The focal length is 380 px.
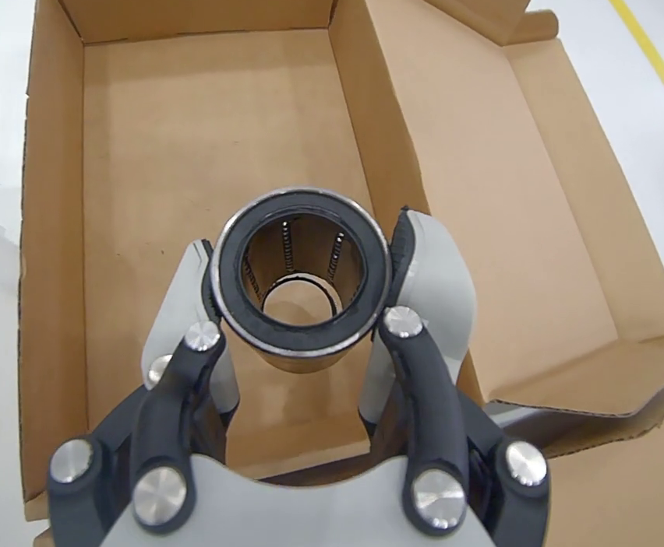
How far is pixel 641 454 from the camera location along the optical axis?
248mm

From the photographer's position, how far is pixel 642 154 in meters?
1.212

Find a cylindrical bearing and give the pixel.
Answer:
(329, 254)

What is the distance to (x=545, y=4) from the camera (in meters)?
1.304

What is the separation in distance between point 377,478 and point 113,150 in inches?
11.07

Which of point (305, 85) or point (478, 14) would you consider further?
point (478, 14)

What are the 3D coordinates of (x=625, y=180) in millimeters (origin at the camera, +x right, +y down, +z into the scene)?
(274, -86, 340)

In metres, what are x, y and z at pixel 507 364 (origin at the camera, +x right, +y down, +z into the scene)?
(0.094, 0.050, 0.207)

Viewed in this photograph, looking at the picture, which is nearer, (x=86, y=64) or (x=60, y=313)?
(x=60, y=313)

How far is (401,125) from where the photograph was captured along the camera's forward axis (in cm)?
22.5

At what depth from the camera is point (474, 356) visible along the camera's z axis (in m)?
0.194

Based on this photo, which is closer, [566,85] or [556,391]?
[556,391]

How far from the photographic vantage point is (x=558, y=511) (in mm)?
193

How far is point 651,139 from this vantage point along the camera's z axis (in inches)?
48.70

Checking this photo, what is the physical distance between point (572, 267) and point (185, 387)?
0.320 m

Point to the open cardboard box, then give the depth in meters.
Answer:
(142, 118), 0.264 meters

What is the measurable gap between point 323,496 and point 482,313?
16.8cm

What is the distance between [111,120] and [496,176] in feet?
0.935

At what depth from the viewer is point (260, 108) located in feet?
0.919
